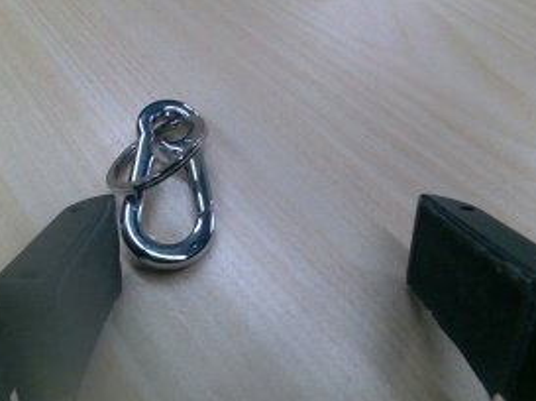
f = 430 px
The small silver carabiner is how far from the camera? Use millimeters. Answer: 123 millimeters
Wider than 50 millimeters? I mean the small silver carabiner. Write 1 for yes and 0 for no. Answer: 0
